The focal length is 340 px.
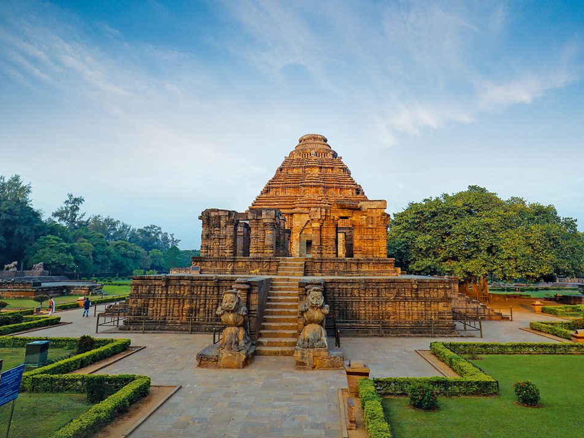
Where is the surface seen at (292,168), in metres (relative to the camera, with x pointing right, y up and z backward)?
(0.18, 6.50, -43.99)

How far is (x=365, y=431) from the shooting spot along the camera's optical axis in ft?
18.8

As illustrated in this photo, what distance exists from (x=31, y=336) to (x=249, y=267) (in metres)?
9.14

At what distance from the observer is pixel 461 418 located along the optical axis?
623 cm

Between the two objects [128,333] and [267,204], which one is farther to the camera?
[267,204]

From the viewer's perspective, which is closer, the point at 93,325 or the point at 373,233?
the point at 93,325

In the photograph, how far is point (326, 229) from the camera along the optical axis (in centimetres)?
2034

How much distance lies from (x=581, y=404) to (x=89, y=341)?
13.1 metres

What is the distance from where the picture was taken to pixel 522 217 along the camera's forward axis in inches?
1163

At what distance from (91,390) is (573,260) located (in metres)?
32.3

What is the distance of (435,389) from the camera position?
7.11m

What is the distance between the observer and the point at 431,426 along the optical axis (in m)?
5.98

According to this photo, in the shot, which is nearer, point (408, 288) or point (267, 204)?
point (408, 288)

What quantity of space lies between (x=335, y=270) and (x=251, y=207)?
22260 mm

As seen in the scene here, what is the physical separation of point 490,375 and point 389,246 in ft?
71.6

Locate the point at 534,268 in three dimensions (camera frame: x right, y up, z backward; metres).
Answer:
(16.68, -3.40, -22.48)

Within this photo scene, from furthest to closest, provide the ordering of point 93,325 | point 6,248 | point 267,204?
point 6,248, point 267,204, point 93,325

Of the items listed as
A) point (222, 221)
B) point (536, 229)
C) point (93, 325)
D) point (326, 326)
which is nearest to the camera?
point (326, 326)

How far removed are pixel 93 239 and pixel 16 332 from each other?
52.2 meters

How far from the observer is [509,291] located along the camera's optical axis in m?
38.1

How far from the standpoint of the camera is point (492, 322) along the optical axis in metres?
17.4

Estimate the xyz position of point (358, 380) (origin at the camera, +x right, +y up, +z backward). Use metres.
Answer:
(1.43, -3.42, -7.18)

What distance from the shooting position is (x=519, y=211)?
96.1 feet
